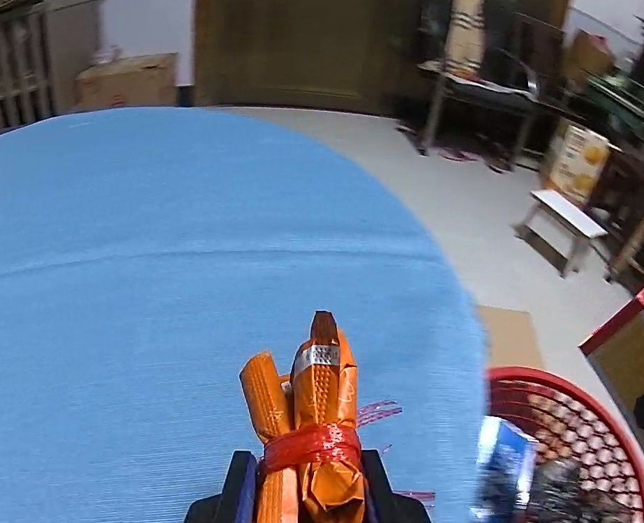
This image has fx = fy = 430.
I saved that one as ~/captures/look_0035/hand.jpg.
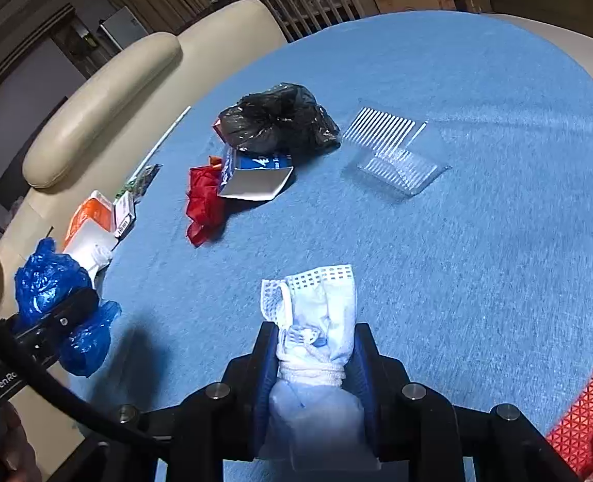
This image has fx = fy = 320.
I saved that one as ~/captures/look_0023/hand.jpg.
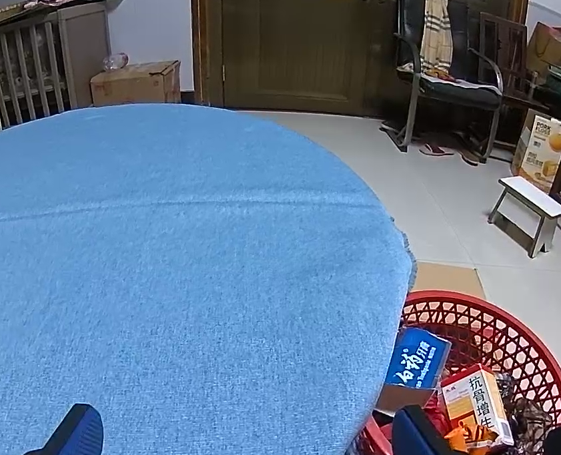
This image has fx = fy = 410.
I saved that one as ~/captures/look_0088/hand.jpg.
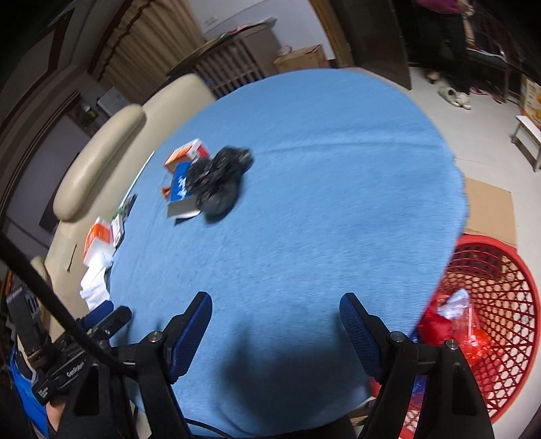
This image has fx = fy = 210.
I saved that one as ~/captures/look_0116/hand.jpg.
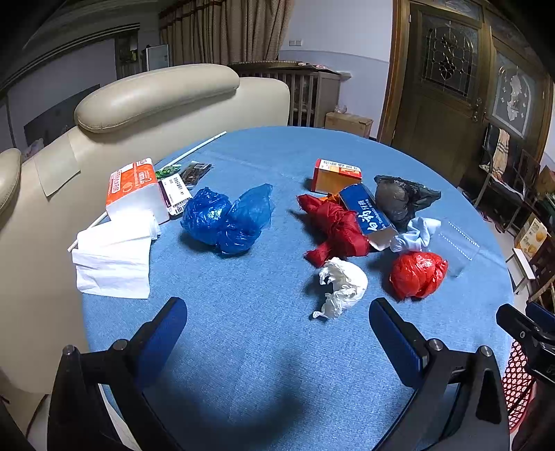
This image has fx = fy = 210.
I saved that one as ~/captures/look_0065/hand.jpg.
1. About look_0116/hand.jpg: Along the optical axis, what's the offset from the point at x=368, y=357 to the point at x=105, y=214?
0.490 m
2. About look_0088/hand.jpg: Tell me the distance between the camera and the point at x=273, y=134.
0.638 m
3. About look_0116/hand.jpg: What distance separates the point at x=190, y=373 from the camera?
0.177 m
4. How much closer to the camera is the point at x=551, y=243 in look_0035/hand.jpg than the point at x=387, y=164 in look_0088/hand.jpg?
0.558 m
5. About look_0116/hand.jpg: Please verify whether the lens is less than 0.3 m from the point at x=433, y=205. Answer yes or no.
yes
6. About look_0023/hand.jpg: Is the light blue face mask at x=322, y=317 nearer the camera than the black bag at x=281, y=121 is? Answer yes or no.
yes
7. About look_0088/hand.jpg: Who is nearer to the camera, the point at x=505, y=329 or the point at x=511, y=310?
the point at x=505, y=329
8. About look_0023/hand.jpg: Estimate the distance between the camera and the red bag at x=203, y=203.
0.288 m
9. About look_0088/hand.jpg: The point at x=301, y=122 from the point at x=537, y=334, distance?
1.861 m
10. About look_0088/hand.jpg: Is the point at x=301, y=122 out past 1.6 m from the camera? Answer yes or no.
yes
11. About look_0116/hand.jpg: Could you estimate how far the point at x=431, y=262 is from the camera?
0.132 m
